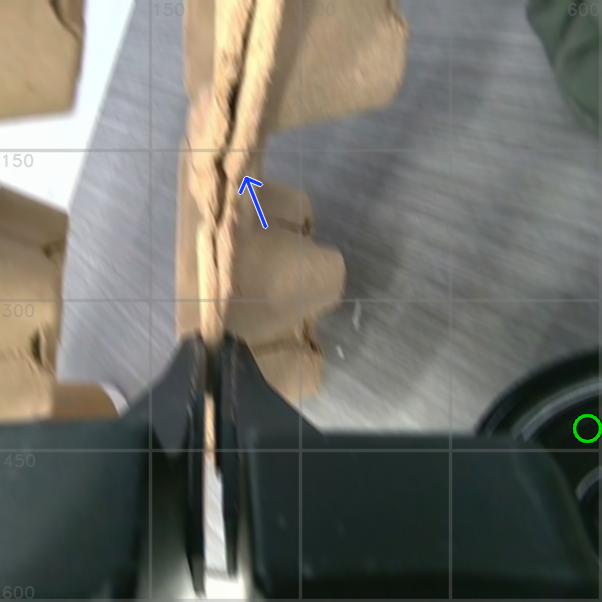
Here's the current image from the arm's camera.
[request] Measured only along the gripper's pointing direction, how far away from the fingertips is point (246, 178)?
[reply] 0.8 inches.
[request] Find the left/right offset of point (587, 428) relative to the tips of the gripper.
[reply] Right 3.7 inches.
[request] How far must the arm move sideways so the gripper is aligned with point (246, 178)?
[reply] Right 0.3 inches.
